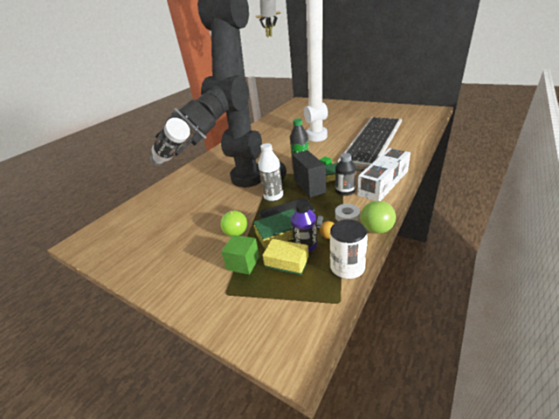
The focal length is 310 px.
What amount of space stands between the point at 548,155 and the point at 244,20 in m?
0.837

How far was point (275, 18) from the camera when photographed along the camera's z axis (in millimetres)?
1355

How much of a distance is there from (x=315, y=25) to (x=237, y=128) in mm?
446

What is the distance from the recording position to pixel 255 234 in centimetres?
81.7

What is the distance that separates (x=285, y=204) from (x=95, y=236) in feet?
1.826

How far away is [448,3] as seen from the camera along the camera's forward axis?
121.2cm

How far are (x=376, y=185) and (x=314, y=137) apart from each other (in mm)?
468

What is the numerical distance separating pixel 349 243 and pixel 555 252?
0.345m

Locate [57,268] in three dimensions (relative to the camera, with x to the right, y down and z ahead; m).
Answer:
(-1.480, 0.393, 2.052)

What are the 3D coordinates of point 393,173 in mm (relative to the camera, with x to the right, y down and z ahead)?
(330, -105, 894)

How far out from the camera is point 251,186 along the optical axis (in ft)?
3.337

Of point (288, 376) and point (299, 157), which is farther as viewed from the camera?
point (299, 157)

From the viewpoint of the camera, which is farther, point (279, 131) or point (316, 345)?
point (279, 131)

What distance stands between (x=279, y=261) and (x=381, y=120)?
3.031 ft

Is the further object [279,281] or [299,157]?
[299,157]

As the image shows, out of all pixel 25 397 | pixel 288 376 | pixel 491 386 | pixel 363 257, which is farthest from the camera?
pixel 25 397

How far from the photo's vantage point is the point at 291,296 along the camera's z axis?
0.641 meters

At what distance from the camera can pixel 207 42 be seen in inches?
86.62

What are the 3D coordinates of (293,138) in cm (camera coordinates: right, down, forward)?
(4.7, -23.2, 100.4)

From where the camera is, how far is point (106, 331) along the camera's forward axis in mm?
1606

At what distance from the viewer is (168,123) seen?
0.638 meters

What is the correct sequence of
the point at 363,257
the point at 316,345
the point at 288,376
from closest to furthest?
1. the point at 288,376
2. the point at 316,345
3. the point at 363,257

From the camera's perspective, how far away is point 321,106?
120.2 centimetres
